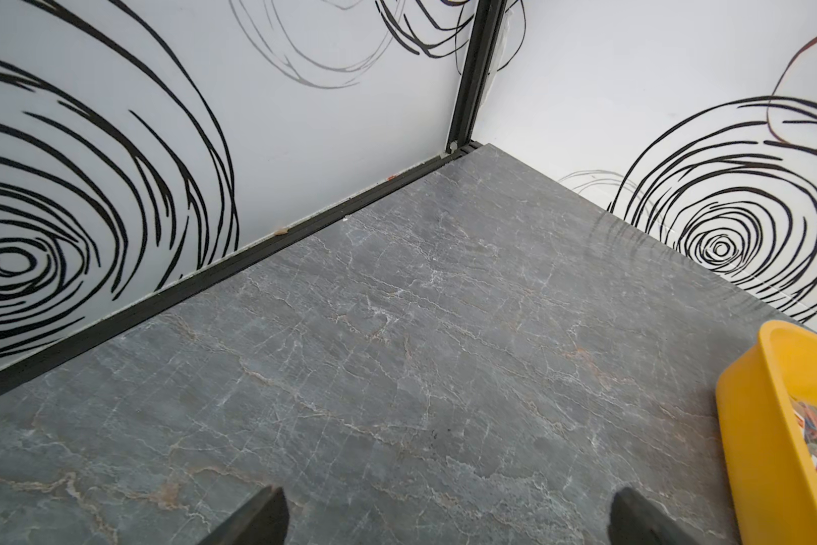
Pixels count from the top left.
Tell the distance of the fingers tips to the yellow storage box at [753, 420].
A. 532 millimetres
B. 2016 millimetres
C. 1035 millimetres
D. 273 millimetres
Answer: D.
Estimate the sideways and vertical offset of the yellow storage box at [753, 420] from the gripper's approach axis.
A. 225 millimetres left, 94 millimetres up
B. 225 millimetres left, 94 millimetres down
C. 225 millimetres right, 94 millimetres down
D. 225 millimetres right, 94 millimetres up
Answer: C.
